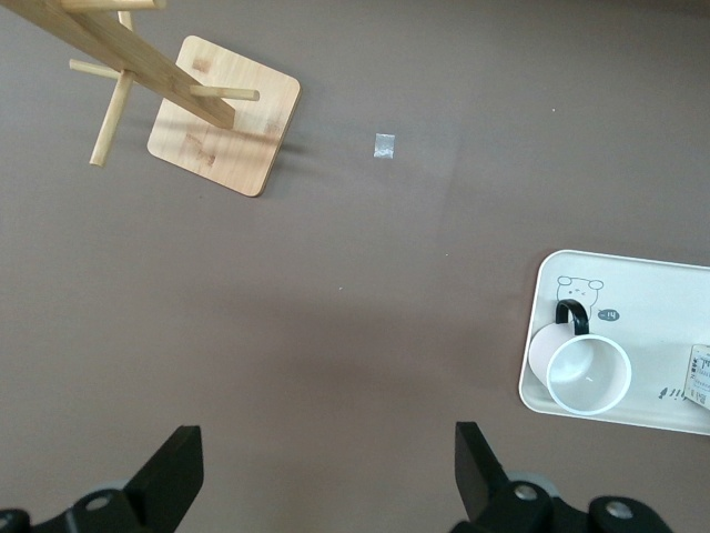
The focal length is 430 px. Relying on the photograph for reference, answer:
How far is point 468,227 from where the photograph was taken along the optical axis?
554mm

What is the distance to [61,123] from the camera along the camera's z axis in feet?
1.855

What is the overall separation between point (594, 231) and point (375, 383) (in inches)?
13.62

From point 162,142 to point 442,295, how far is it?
1.366 ft

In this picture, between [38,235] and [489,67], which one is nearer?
[489,67]

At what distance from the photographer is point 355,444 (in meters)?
0.592

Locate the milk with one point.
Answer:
(699, 379)

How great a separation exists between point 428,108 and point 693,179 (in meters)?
0.343

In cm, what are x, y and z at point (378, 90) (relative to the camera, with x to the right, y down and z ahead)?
(2.6, -22.8, 54.1)

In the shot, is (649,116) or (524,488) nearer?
(524,488)

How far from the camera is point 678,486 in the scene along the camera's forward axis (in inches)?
22.68

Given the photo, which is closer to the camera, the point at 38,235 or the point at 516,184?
the point at 516,184

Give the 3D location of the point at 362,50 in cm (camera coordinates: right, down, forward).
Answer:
(0.5, -27.7, 53.7)

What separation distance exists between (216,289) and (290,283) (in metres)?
0.100

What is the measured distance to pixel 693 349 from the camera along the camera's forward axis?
1.822ft

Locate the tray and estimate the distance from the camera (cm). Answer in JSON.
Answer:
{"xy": [655, 279], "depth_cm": 54.8}

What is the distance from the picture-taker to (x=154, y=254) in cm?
57.8

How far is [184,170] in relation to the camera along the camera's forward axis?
1.850 feet

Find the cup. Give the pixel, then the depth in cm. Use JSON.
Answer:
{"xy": [588, 374], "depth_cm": 55.6}

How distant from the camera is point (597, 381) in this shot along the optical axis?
1.741 feet
